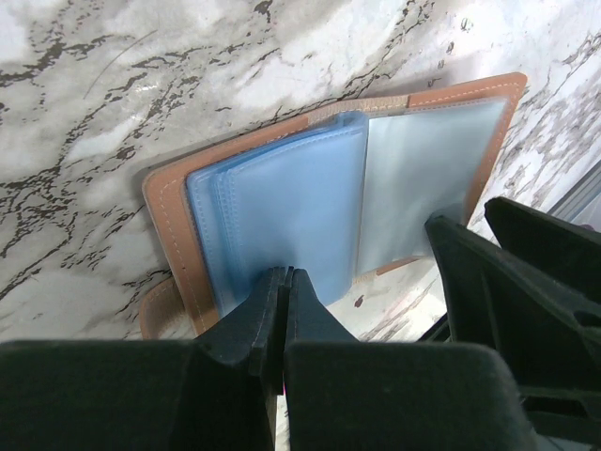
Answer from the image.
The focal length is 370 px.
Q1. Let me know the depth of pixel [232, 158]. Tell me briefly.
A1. The depth is 4.3 in.

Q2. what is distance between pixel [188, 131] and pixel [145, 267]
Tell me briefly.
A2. roughly 1.8 in

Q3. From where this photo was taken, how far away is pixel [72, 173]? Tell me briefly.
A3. Somewhere near 3.6 in.

